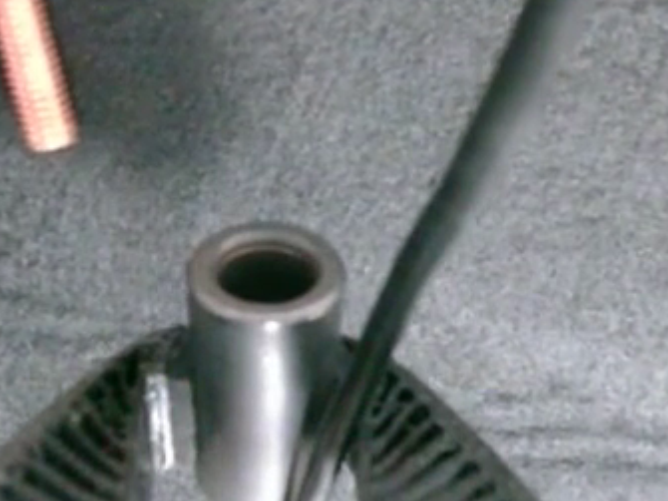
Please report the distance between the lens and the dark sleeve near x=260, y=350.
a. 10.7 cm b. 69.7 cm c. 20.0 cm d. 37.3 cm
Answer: a.
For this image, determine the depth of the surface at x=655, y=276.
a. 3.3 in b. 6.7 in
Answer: b.
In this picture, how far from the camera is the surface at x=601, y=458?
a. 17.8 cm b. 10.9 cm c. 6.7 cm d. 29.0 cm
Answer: a.
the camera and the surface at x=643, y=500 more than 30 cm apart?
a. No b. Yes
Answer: a.
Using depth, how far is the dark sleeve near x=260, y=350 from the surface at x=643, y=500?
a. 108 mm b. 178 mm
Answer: a.
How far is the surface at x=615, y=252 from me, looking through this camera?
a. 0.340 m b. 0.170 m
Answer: b.
